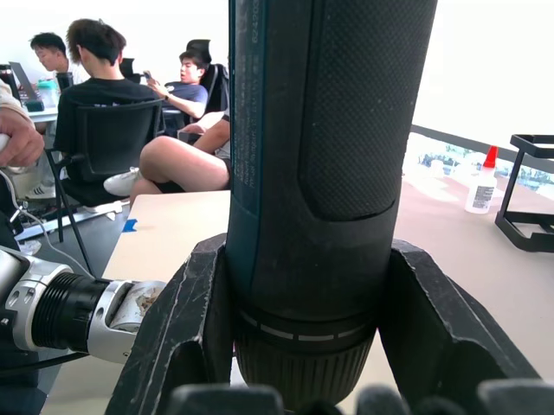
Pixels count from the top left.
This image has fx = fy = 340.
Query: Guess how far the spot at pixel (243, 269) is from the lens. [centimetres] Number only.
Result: 7.2
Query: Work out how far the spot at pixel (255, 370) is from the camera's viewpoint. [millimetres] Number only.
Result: 83
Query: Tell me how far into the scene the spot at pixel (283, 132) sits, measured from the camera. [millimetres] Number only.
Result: 58
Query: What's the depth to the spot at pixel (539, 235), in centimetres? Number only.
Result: 46.5
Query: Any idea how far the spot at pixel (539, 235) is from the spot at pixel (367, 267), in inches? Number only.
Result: 20.6
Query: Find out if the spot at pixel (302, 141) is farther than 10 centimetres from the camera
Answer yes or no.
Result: No.
